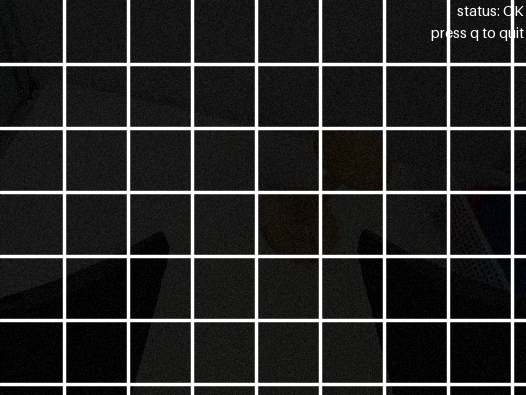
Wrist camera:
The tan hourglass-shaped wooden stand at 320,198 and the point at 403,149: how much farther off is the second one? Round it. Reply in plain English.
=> Around 32 centimeters, I think.
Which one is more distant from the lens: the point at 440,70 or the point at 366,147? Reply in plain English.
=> The point at 440,70, it's more distant.
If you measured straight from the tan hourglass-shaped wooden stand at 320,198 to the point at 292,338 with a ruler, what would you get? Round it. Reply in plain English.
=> Around 22 centimeters.
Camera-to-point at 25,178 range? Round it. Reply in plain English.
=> Its depth is about 48 centimeters.
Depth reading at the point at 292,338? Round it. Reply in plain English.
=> It's roughly 49 centimeters from the lens.
